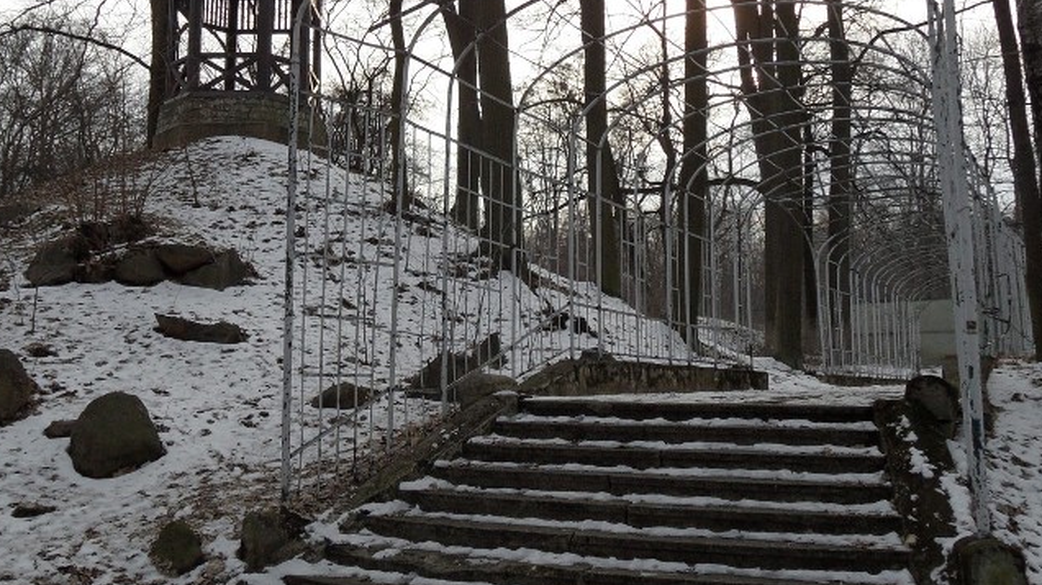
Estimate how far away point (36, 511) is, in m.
6.56
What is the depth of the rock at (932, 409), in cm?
536.3
